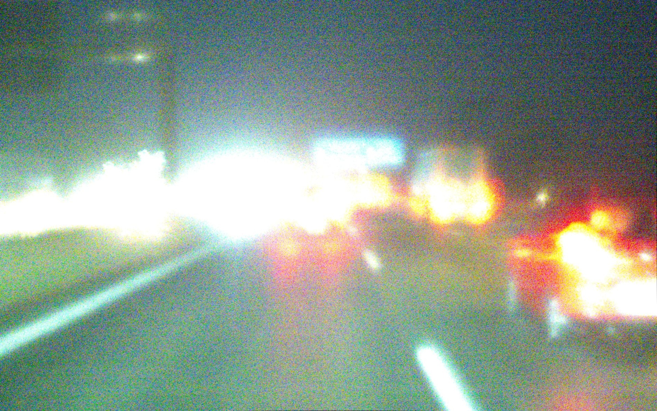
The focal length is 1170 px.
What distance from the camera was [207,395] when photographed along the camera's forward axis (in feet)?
28.5

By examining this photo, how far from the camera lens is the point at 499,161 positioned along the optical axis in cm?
6300

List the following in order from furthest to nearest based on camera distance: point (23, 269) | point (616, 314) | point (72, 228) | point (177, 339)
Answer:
1. point (72, 228)
2. point (23, 269)
3. point (177, 339)
4. point (616, 314)

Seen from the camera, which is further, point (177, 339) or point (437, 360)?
point (177, 339)

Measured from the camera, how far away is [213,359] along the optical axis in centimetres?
1024

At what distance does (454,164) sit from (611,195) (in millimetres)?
53135

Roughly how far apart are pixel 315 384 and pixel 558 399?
183 cm

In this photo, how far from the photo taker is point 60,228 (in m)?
18.1

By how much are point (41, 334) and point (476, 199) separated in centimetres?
5211

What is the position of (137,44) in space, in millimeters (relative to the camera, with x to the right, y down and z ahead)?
(-6347, -5227, 39375)

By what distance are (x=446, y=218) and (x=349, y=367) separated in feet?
176

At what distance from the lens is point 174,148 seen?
39.3 meters

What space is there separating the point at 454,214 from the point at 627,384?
54.3 meters

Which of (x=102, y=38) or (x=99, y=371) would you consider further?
(x=102, y=38)

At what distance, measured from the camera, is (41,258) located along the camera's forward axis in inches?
654

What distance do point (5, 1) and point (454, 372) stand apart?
34.1 meters

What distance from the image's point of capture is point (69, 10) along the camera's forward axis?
133 feet

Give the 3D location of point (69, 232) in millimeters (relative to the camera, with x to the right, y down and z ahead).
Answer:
(-4068, 483, 18616)

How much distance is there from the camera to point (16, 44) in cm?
3995

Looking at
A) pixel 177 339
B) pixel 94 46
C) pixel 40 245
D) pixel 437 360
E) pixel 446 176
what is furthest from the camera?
pixel 446 176

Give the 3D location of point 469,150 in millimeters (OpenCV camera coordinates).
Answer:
(7732, -2732, 63071)

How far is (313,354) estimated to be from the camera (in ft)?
35.4

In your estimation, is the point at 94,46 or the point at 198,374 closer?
the point at 198,374
